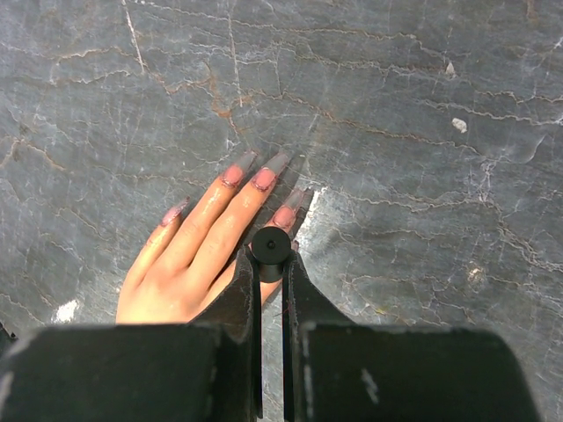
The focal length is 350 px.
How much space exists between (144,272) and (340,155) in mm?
144

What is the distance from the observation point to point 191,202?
0.233 m

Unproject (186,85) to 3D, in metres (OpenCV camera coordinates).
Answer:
(-0.063, -0.085, 0.231)

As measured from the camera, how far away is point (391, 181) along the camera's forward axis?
0.177m

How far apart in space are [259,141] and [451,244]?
0.121 m

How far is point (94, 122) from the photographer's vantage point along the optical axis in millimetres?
273

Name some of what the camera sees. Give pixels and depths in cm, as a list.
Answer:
- grey stone counter (422, 132): 17.0 cm
- small round black brush cap (271, 243): 12.5 cm

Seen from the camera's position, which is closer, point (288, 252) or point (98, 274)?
point (288, 252)

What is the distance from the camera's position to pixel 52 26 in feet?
0.952

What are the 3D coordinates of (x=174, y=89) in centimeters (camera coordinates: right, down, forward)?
(-7.2, -8.4, 23.6)

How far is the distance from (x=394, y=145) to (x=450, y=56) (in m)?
0.048

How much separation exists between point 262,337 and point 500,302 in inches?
5.36

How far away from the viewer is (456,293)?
0.548ft

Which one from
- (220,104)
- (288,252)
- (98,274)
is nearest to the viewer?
(288,252)

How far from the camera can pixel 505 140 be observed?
6.10 inches

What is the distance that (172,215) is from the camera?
0.219m

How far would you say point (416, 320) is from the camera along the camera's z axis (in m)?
0.175
